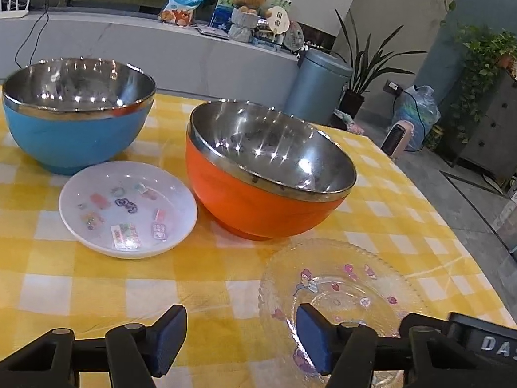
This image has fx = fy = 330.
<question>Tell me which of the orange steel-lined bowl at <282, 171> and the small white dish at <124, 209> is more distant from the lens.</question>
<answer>orange steel-lined bowl</answer>
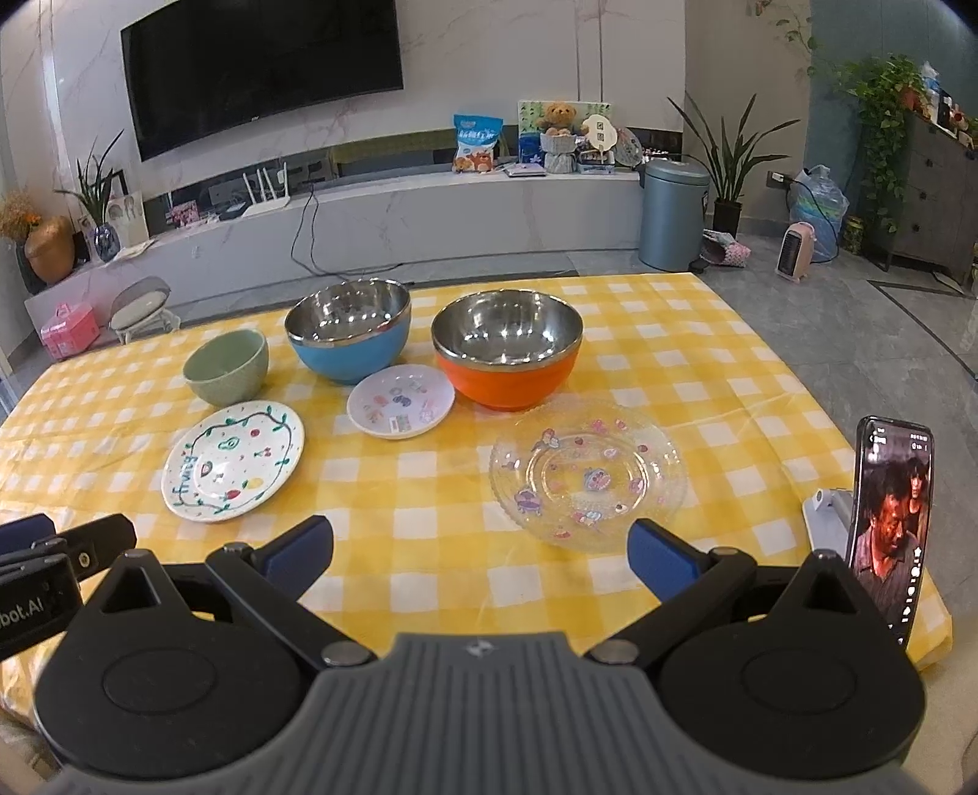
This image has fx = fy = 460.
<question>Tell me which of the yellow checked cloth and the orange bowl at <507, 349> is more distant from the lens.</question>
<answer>orange bowl</answer>
